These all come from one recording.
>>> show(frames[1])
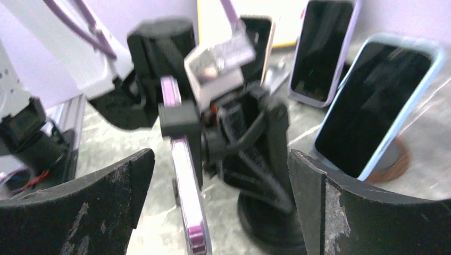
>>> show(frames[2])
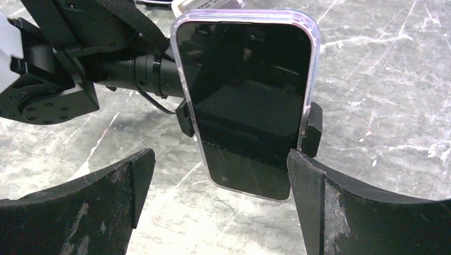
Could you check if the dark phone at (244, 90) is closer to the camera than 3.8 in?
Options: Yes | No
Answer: No
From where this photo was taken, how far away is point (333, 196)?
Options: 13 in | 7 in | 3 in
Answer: 3 in
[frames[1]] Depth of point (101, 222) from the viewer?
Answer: 3 in
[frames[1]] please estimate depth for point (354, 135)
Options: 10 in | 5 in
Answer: 10 in
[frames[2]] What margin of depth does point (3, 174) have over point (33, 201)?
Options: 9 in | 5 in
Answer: 9 in
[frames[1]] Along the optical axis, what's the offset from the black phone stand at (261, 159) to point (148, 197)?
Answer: 4 in
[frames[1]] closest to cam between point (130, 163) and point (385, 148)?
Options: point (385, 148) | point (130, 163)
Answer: point (130, 163)
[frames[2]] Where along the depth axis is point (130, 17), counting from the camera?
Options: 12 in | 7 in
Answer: 7 in
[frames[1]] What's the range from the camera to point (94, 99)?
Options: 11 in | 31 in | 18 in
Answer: 11 in
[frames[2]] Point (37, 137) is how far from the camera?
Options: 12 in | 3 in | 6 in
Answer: 12 in
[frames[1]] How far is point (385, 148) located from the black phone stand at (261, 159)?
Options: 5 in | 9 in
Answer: 5 in
